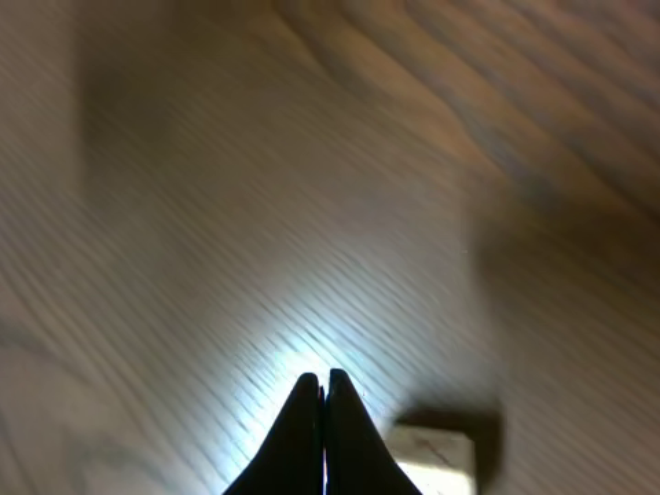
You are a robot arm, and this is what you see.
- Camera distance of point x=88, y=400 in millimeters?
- About 213 mm
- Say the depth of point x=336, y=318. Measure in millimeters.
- About 177 mm
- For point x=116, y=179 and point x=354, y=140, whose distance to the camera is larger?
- Point x=116, y=179
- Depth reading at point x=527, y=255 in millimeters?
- About 157 mm
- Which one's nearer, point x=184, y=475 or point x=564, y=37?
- Point x=564, y=37
